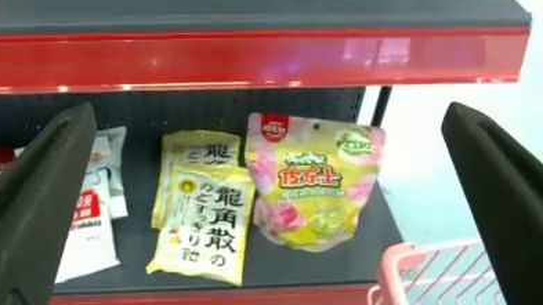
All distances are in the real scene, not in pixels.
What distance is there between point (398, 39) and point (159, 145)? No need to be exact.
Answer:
55 centimeters
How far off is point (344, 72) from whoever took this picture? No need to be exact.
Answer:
35 centimeters
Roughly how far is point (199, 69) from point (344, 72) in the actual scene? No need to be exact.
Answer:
11 centimeters
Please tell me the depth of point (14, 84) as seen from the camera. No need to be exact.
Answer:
31 centimeters
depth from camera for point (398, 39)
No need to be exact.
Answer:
34 centimeters
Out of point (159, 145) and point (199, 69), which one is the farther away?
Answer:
point (159, 145)
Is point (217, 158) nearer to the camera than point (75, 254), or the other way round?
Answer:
point (75, 254)
